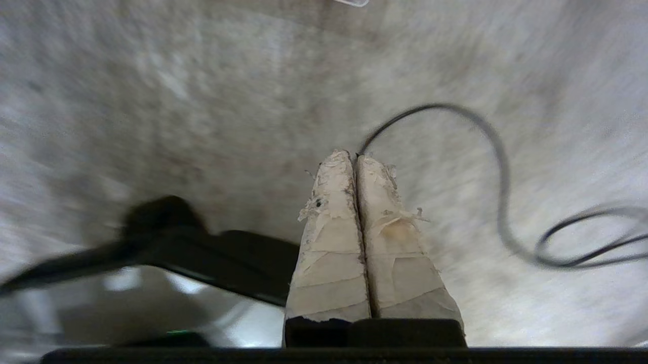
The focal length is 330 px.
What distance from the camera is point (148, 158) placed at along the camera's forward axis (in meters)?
0.55

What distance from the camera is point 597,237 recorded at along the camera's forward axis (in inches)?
22.07

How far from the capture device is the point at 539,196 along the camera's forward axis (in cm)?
53.6

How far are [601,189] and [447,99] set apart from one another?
0.30m

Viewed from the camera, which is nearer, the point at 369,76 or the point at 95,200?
the point at 369,76

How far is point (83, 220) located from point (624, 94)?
3.028ft

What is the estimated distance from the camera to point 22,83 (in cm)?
51.4

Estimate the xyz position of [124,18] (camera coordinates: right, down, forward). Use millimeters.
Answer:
(-290, -241, 469)

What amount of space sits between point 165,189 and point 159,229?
0.329ft

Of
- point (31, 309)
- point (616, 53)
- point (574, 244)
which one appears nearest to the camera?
point (31, 309)

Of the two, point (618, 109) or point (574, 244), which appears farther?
point (574, 244)

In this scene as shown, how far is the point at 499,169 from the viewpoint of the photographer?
1.705 ft

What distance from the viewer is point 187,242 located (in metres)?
0.37

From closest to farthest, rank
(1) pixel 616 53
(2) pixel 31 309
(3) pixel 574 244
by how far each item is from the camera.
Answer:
(2) pixel 31 309 → (1) pixel 616 53 → (3) pixel 574 244

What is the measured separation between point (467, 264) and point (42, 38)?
0.79m

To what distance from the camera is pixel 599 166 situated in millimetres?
513

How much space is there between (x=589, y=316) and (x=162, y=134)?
854mm

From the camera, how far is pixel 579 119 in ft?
1.59

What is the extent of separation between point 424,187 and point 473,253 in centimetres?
16.5

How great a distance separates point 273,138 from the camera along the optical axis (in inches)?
20.61

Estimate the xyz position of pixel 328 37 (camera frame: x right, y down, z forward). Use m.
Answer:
(0.005, -0.209, 0.463)

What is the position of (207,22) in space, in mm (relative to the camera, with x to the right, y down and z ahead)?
(-169, -232, 465)
